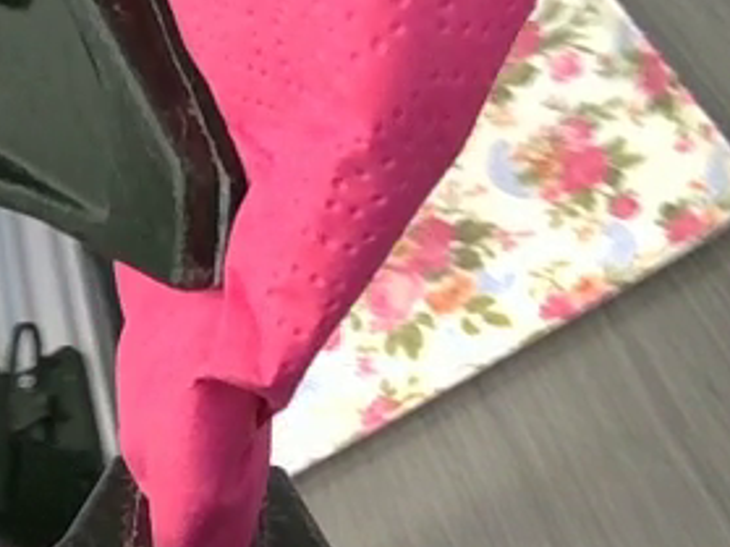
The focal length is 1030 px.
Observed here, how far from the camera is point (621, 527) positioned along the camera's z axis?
42.9 centimetres

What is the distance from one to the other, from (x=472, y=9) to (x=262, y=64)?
0.058 feet

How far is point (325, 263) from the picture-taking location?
8.7cm

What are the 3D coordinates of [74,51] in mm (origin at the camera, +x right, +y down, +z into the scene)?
(-29, -22, 102)

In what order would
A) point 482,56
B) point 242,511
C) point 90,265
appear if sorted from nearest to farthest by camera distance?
point 482,56, point 242,511, point 90,265

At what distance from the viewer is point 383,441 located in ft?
1.627

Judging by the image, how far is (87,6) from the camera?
9.7 centimetres

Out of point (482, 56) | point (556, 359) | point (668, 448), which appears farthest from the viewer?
point (556, 359)

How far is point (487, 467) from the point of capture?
1.528 feet

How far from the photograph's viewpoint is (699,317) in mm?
455

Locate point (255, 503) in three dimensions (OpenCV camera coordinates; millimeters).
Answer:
(-11, 24, 105)

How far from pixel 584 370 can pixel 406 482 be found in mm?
95

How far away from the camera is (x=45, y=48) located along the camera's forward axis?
107mm

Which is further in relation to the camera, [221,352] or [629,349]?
[629,349]

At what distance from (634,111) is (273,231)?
44.7cm

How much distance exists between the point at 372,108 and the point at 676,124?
44.2cm

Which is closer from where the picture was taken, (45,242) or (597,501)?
(597,501)

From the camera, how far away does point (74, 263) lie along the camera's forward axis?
0.646 metres

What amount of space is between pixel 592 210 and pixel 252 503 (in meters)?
0.411

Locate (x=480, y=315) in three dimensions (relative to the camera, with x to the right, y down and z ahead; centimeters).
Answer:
(5.3, 2.1, 49.8)

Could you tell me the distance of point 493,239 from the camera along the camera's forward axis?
1.682 feet
